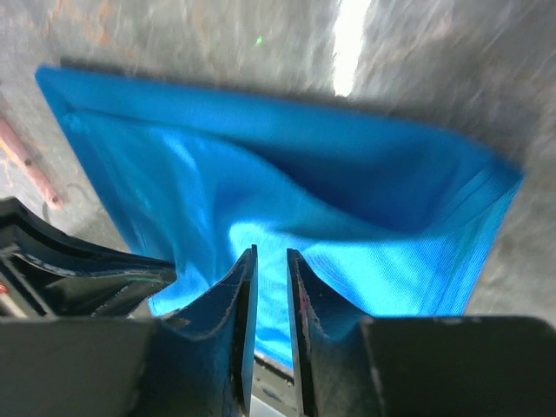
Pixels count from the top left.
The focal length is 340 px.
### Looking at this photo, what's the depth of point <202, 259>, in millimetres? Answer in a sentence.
From the lens, point <202, 259> is about 253 mm away.

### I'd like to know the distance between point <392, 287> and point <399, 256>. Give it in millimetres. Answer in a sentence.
The straight-line distance between point <392, 287> and point <399, 256> is 23 mm.

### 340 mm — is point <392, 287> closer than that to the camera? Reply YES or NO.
YES.

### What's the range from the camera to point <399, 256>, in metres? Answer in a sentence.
In this image, the depth of point <399, 256> is roughly 0.151 m.

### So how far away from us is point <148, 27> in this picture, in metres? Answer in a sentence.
Measured from the camera, point <148, 27> is 0.146 m away.

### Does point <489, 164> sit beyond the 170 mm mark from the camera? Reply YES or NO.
NO.

